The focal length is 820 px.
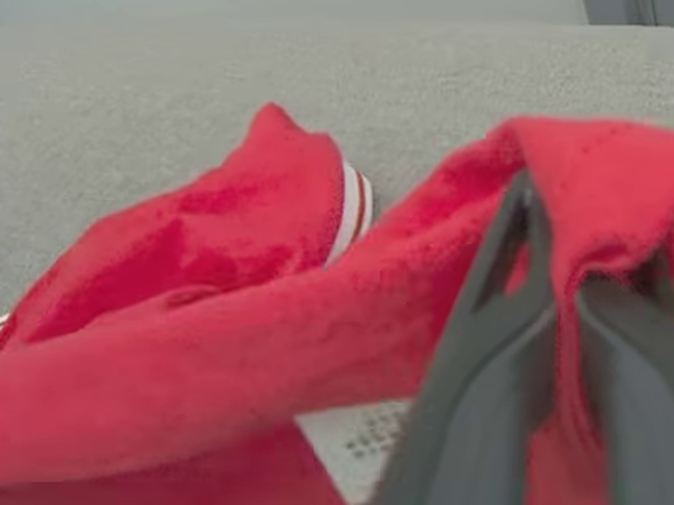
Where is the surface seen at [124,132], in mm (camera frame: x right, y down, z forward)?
(-110, -65, 470)

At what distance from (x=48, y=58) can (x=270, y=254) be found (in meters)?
0.356

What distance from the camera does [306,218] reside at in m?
0.308

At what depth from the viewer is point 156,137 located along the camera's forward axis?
45.5cm

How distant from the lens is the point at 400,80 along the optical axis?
1.354 feet

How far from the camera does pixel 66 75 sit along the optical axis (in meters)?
0.555

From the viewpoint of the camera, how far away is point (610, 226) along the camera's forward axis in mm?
87

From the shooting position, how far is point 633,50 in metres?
0.373

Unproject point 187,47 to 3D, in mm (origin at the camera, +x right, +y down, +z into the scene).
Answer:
(-90, -126, 524)

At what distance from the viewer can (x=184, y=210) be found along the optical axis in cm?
32.2

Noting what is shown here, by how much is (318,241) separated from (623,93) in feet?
0.502

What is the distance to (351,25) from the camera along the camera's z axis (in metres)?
0.482

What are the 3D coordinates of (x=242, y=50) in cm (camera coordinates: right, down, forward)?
(-5.5, -11.9, 49.6)

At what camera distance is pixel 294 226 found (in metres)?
0.307
